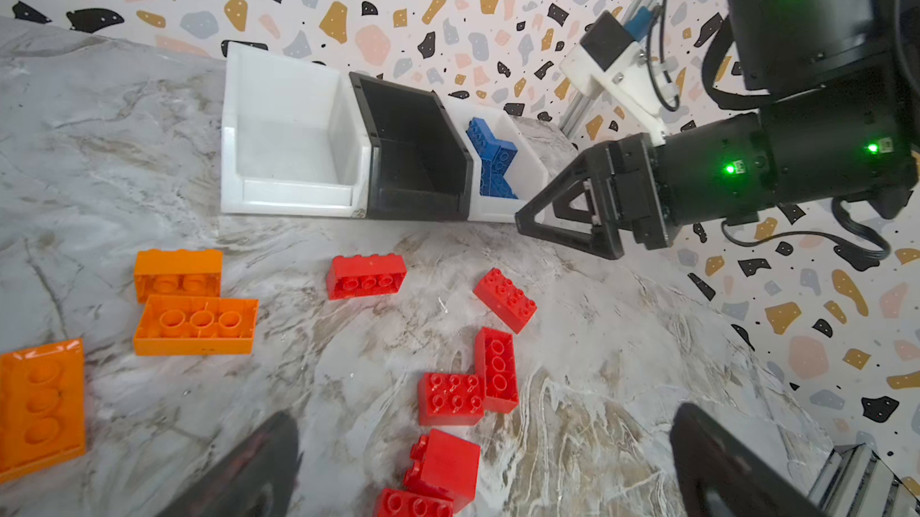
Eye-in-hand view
Operator: Could you tell me the width of the red lego at pixel (443,472), in millimetres?
Robot: 46mm
